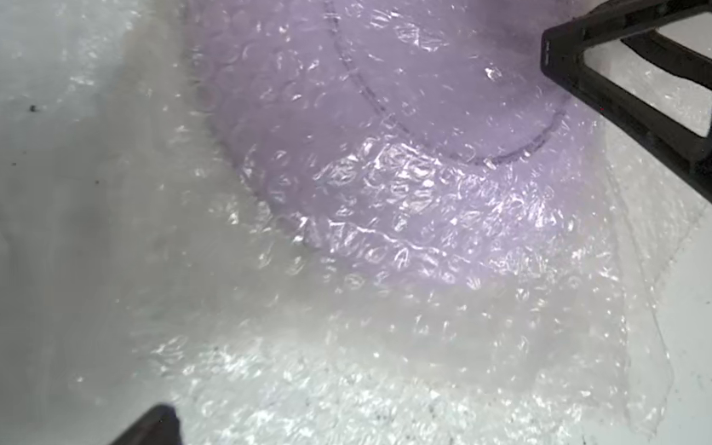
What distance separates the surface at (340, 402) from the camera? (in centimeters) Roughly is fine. Its depth is about 22 centimeters.
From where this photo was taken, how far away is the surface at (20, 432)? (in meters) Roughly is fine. About 0.18 meters.
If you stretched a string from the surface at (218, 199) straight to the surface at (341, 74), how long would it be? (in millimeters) 63 millimeters
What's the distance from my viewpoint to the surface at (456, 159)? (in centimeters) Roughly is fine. 24 centimeters from the camera.
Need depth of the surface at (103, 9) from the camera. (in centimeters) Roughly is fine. About 20 centimeters from the camera.
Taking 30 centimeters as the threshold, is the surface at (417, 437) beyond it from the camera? no
